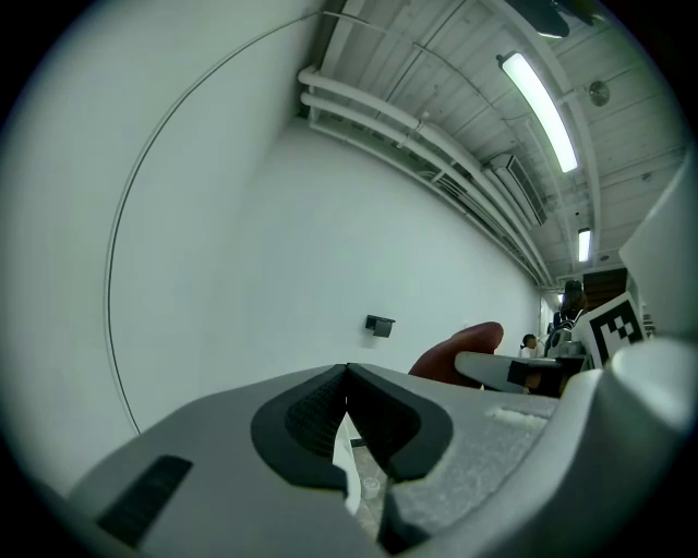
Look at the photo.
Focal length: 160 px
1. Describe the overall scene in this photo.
A wide, round-edged view looks past dark gripper fingers into a room with plain pale walls. White pipes, bright strip lights and what looks like an air-conditioning unit run along the ceiling. On the right are a reddish-brown rounded object and a black-and-white square marker, with more clutter farther back.
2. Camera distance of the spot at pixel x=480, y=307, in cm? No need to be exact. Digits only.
165
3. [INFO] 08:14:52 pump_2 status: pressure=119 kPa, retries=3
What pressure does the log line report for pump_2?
The log line reports a pressure of 119 kPa.
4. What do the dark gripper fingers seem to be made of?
Black rubber or plastic
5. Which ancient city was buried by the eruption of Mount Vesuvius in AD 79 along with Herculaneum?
Pompeii
